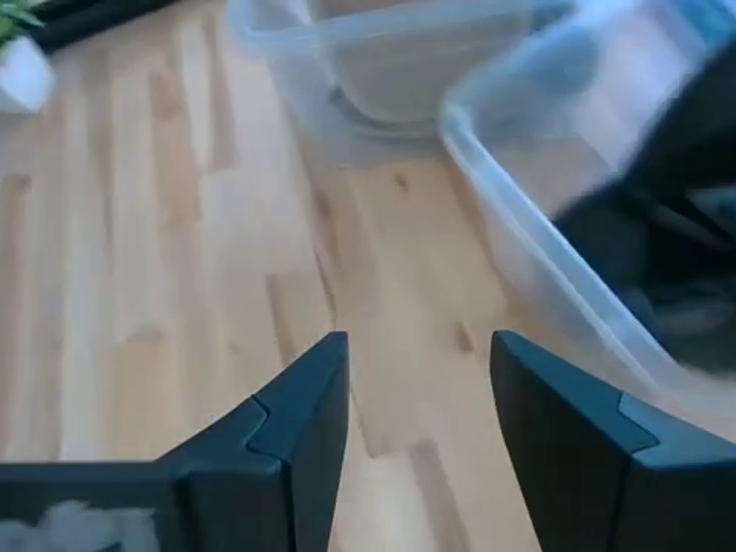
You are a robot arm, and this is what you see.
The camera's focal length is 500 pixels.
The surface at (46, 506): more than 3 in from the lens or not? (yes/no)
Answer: no
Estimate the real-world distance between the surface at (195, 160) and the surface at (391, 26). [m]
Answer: The estimated distance from the surface at (391, 26) to the surface at (195, 160) is 0.268 m.
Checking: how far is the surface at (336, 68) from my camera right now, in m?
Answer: The distance between the lens and the surface at (336, 68) is 0.329 m.
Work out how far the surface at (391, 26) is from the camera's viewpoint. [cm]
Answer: From the lens, the surface at (391, 26) is about 28.3 cm away.
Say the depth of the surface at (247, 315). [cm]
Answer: The distance from the camera to the surface at (247, 315) is 38.8 cm.
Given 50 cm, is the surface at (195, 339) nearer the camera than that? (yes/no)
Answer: yes
